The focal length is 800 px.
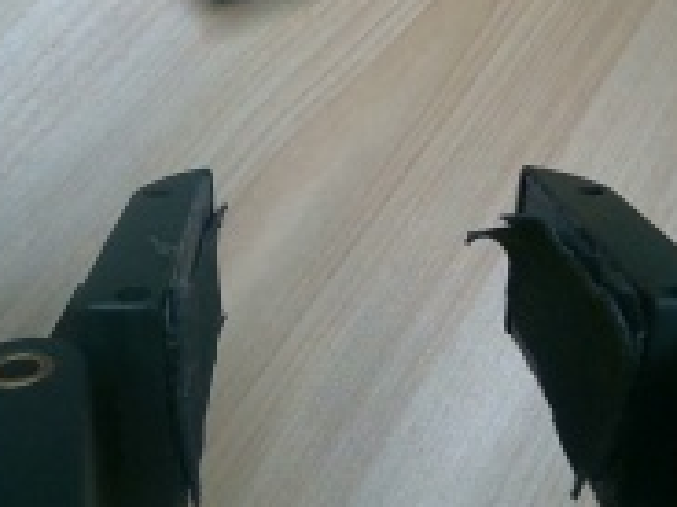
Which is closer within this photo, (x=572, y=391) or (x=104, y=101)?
(x=572, y=391)

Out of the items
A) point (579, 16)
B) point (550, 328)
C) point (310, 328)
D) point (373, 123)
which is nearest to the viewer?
point (550, 328)

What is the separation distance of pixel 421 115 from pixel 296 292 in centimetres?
5.4

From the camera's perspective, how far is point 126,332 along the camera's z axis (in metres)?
0.076

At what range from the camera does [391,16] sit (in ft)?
0.636

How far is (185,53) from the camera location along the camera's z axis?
0.176 m

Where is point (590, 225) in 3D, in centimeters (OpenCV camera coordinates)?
(2.9, -0.3, 9.3)

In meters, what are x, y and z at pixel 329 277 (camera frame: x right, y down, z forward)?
(-0.002, 0.005, 0.167)

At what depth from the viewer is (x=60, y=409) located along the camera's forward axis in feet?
0.220

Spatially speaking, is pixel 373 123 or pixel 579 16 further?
pixel 579 16

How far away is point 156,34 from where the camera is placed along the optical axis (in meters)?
0.176

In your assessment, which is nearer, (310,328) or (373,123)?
(310,328)

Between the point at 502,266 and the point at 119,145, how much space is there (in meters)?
0.087

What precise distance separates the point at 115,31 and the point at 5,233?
0.172 feet

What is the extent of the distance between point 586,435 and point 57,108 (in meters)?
0.125

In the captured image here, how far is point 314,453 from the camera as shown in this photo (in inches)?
6.05

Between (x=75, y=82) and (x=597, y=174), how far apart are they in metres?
0.122

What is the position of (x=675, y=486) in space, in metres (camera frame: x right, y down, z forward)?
(0.035, 0.024, 0.084)

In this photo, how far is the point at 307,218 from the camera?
0.557 ft

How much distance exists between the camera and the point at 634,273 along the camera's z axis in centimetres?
8.2

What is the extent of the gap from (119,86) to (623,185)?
120 millimetres

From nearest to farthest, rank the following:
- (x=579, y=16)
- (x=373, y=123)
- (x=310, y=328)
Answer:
(x=310, y=328), (x=373, y=123), (x=579, y=16)

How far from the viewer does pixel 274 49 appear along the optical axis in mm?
182
